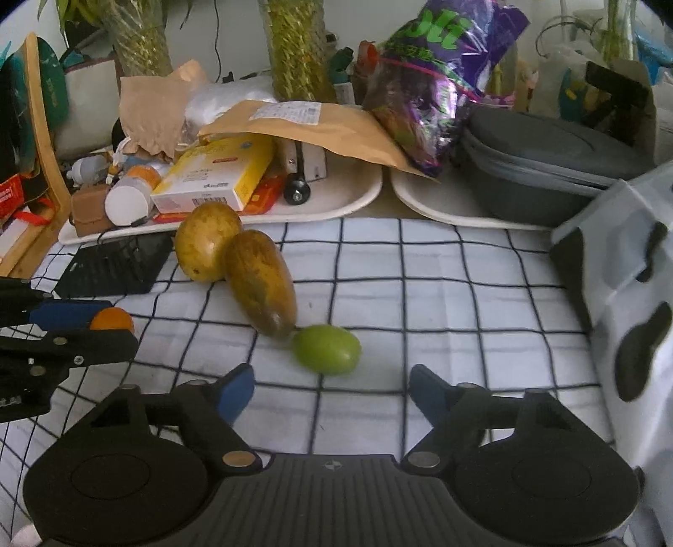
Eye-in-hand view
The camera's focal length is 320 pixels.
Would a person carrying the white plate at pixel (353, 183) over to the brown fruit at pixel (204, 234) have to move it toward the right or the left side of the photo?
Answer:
left
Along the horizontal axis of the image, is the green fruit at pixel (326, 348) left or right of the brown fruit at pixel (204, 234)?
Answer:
right
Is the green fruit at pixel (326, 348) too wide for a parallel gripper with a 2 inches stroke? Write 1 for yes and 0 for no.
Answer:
0
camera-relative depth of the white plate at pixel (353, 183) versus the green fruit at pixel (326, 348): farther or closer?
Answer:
farther
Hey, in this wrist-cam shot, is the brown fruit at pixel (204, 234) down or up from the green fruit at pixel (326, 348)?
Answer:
up
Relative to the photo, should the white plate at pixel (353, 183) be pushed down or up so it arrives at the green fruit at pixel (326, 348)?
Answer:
down
